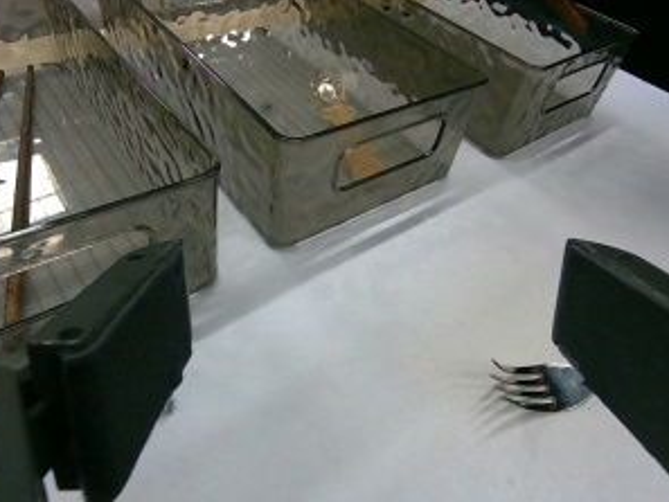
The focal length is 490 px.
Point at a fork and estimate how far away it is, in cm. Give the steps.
Position in the image: (543, 388)
Endpoints: (540, 411), (542, 366)
Apparent span = √((542 - 540)² + (411 - 366)²) = 45 px
Actual span ≈ 2.3 cm
Depth = focal length × actual span / apparent span = 490 × 2.3 / 45 = 25.0 cm
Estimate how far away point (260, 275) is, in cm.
26.4
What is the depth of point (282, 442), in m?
0.203
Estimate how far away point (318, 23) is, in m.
0.410
